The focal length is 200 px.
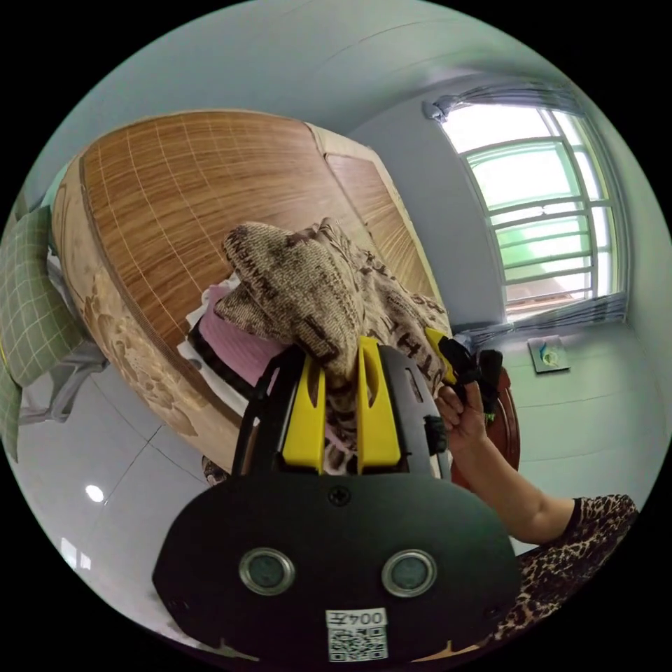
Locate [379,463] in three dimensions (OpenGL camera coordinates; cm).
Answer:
(1.5, -4.2, -6.1)

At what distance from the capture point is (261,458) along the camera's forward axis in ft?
0.20

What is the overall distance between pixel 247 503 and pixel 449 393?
0.28m

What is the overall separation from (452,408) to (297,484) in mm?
271

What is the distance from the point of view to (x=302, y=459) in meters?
0.06

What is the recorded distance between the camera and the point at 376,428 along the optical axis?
71mm

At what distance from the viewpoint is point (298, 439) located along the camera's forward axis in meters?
0.07

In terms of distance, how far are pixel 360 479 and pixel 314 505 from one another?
0.61 inches

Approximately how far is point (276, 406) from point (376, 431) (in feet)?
0.14

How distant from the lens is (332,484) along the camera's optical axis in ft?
0.16

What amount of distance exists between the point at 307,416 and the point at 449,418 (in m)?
0.26

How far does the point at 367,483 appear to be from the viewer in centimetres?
4.9

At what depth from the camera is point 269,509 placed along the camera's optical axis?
0.135ft

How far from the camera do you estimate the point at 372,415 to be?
7.6cm

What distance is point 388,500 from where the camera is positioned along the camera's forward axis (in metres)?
0.04

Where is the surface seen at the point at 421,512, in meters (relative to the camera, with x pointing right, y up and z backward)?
(0.023, -0.047, -0.040)

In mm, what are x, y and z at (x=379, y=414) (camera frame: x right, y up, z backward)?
(17, -29, -77)

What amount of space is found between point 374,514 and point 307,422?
4.2 cm
